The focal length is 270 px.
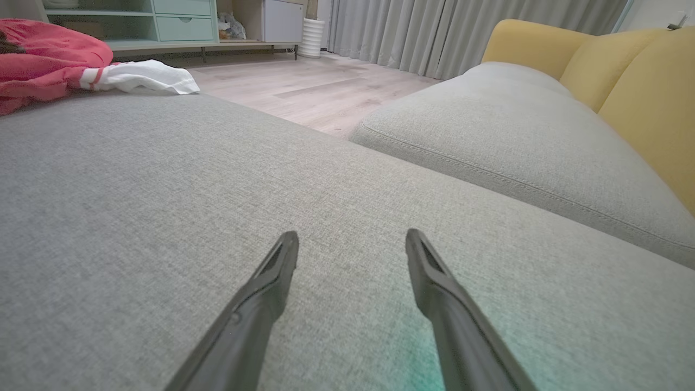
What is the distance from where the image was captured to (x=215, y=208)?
0.143 meters

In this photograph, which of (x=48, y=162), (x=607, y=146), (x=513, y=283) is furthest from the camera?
(x=607, y=146)

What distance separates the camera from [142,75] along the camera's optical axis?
0.290m

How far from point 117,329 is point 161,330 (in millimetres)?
14

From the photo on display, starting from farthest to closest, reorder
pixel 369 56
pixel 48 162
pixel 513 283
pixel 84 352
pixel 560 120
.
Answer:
pixel 369 56, pixel 560 120, pixel 48 162, pixel 513 283, pixel 84 352

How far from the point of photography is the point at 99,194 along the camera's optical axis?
0.456ft

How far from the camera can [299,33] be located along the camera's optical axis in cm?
261.3

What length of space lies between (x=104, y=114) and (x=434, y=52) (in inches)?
140.59

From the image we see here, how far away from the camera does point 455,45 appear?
2.931m

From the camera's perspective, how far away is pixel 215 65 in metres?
2.058

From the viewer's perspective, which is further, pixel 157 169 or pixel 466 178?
pixel 466 178

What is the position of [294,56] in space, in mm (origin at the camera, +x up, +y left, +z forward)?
(1780, 594, 2920)

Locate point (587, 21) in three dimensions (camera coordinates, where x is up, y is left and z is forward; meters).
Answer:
(1.832, -2.233, 2.343)

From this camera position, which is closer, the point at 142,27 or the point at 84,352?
the point at 84,352

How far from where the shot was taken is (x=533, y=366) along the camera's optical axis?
0.097 meters

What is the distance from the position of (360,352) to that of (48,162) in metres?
0.216

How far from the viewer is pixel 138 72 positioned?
290mm

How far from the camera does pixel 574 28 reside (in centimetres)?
240.9

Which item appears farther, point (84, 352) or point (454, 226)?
point (454, 226)

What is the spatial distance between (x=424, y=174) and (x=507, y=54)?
259.1 cm

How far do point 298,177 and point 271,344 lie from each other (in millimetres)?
117

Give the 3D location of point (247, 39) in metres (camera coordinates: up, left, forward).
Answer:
(1.587, 0.895, 2.340)

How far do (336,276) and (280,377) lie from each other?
1.77 inches
